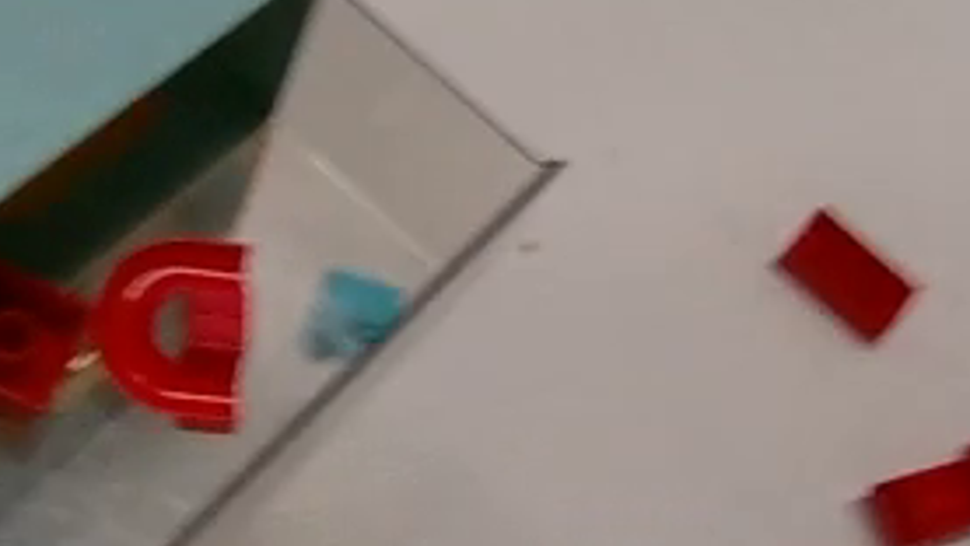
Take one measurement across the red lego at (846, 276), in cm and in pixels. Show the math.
True span: about 6.1 cm
Opposite edges: (799, 237), (896, 318)
Apparent span = sqrt((896 - 799)^2 + (318 - 237)^2) = 126 px
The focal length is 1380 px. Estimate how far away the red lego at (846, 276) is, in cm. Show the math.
Distance from the camera = focal length * true span / apparent span = 1380 * 6.1 / 126 = 66.8 cm
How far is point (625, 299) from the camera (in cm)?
63.4
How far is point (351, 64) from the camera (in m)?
0.372
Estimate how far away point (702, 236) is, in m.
0.667
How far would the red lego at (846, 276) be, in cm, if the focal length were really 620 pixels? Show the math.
Distance from the camera = focal length * true span / apparent span = 620 * 6.1 / 126 = 30.0 cm
